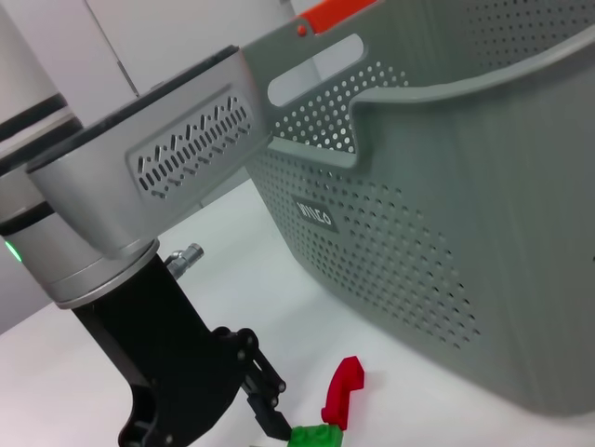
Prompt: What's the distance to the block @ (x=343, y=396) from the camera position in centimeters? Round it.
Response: 37 cm

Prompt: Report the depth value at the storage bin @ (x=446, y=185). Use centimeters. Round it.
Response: 24 cm

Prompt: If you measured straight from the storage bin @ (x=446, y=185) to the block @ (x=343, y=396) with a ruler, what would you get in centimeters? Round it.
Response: 18 cm

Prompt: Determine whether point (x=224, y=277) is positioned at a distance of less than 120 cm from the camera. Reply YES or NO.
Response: YES

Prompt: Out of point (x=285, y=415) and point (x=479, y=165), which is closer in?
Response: point (x=479, y=165)

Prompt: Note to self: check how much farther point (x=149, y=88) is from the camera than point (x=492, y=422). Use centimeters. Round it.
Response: 46 cm

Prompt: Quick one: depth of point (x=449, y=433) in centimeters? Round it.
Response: 32 cm

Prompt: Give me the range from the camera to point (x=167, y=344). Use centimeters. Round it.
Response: 27 cm

